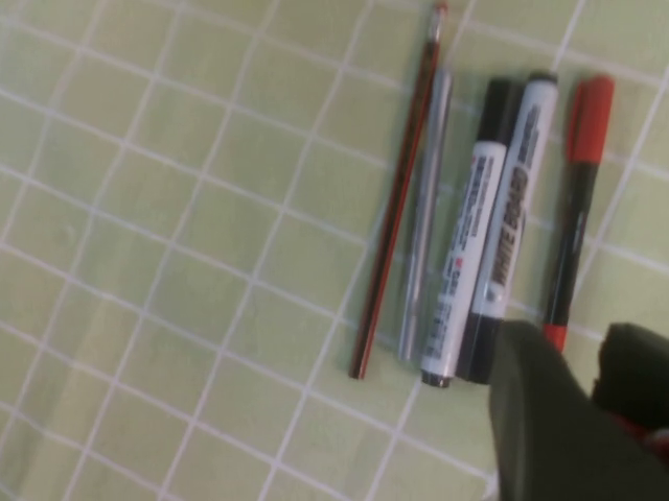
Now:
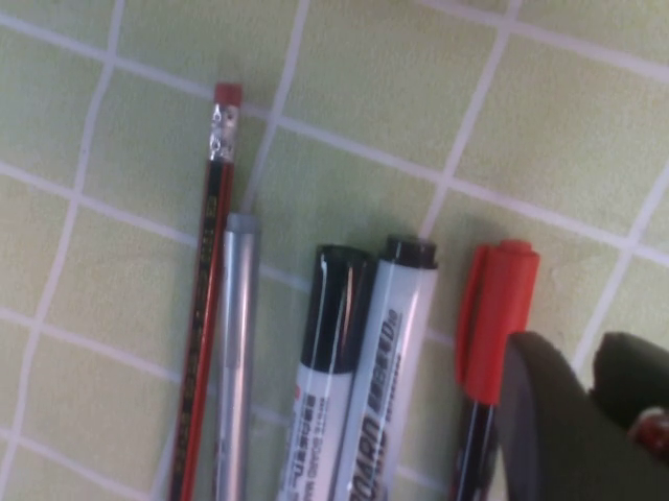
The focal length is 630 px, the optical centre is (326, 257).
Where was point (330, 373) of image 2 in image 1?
[496, 142]
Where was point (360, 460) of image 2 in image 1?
[511, 193]
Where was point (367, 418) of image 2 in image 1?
[516, 167]
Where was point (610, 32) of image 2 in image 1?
out of view
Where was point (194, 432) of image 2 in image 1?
[403, 196]
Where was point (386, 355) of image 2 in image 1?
[530, 130]
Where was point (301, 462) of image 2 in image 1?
[475, 196]
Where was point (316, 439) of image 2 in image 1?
[484, 182]
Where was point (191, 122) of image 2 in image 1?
[418, 23]
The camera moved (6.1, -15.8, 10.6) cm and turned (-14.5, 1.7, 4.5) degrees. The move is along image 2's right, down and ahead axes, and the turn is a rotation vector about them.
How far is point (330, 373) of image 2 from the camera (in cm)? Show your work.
In image 1: (496, 142)
Lens distortion: small
With the camera's turn undone = (496, 142) rotated by (14.5, -1.7, -4.5) degrees = (473, -47)
Disparity in y = -47 - 373 = -420 px
Pixels from centre = -47 - 257 = -304 px
Depth = (focal length · move down - pixels from centre · move ahead) / disparity = (630 · (-15.8) - (-304) · 10.6) / (-420) = (-9954 - (-3222.4)) / (-420) = -6731.6 / (-420) = 16.0 cm
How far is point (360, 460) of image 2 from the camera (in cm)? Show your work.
In image 1: (511, 193)
Lens distortion: small
With the camera's turn undone = (511, 193) rotated by (14.5, -1.7, -4.5) degrees = (489, 11)
Disparity in y = 11 - 460 = -449 px
Pixels from centre = 11 - 257 = -246 px
Depth = (focal length · move down - pixels from centre · move ahead) / disparity = (630 · (-15.8) - (-246) · 10.6) / (-449) = (-9954 - (-2607.6)) / (-449) = -7346.4 / (-449) = 16.4 cm
